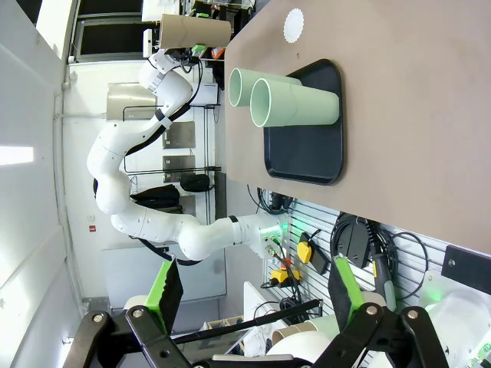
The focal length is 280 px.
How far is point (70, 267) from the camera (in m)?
3.738
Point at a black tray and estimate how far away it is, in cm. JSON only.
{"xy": [305, 152], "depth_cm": 63.7}
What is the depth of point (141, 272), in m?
3.897
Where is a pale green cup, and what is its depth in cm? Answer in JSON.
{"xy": [280, 103], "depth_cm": 44.4}
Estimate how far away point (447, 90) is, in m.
0.289
